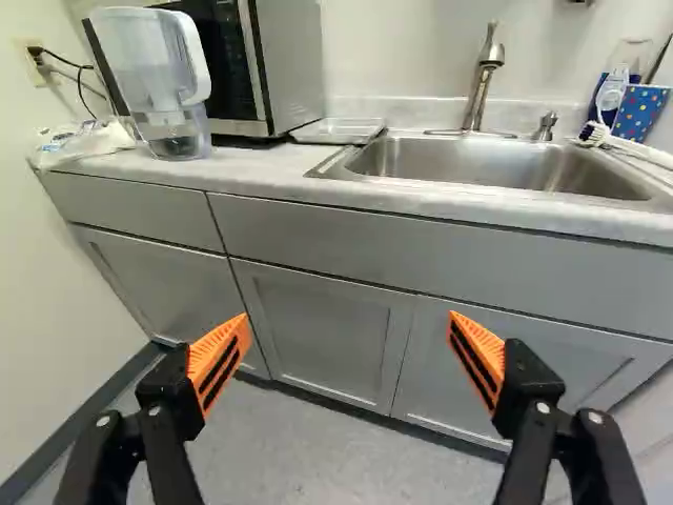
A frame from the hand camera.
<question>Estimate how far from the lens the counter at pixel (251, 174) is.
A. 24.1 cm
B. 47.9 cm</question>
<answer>B</answer>
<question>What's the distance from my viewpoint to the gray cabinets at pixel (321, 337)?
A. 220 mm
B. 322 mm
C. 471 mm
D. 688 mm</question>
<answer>D</answer>
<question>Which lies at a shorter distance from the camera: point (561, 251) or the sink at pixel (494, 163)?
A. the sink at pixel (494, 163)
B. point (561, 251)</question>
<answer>B</answer>
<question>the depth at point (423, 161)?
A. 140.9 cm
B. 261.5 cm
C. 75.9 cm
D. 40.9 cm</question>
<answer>C</answer>
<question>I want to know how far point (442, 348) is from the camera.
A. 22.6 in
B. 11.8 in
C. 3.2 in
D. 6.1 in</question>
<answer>A</answer>
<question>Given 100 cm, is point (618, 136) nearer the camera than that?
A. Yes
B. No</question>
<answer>A</answer>
